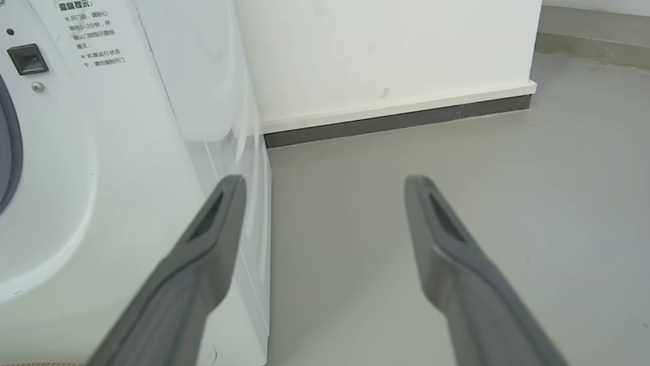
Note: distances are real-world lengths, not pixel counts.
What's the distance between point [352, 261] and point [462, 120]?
They're about 535 mm apart.

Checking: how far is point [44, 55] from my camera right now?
I'd estimate 301 mm.

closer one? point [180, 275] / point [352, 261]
Closer: point [180, 275]

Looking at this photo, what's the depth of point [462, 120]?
Close to 1056 mm.

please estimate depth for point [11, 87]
Close to 316 mm.

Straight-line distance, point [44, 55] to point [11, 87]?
I'd say 45 mm.

